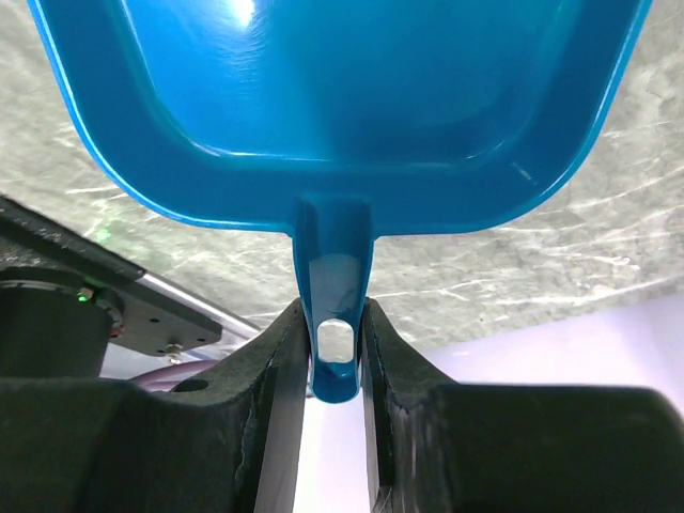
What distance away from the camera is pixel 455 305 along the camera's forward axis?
0.295 meters

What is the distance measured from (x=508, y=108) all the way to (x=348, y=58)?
0.145ft

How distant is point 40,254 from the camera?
0.201 metres

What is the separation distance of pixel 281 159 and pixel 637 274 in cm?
25.9

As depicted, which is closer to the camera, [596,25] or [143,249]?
[596,25]

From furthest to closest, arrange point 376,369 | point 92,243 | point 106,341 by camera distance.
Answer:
1. point 106,341
2. point 92,243
3. point 376,369

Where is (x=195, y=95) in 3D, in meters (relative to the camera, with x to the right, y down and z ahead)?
(-0.040, -0.041, 0.108)

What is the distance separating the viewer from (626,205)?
0.680ft

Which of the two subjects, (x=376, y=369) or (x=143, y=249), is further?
(x=143, y=249)

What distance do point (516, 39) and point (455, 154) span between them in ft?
0.103

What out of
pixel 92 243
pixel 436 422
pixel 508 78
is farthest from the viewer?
pixel 92 243

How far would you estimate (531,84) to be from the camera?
0.106m

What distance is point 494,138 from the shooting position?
115 mm

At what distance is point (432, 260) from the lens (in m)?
0.241

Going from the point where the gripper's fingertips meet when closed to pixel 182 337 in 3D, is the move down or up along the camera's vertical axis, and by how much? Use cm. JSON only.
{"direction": "down", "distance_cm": 4.0}

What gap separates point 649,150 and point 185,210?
0.184 metres

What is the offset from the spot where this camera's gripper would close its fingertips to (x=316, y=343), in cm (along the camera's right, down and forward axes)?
(-0.2, 0.2, -5.0)

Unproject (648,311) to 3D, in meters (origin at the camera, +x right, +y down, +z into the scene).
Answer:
(0.232, 0.044, 0.324)

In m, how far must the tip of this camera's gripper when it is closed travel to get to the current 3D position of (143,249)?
0.123

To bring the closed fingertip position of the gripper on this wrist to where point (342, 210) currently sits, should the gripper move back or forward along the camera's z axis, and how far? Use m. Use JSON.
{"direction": "back", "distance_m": 0.042}

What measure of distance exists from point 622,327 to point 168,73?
0.371m

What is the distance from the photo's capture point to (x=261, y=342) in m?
0.100

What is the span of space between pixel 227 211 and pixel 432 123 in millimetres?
60

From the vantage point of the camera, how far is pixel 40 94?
0.137m

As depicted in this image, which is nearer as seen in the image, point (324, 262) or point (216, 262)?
point (324, 262)

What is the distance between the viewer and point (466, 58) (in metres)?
0.106

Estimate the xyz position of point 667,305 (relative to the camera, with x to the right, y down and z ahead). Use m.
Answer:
(0.241, 0.039, 0.316)
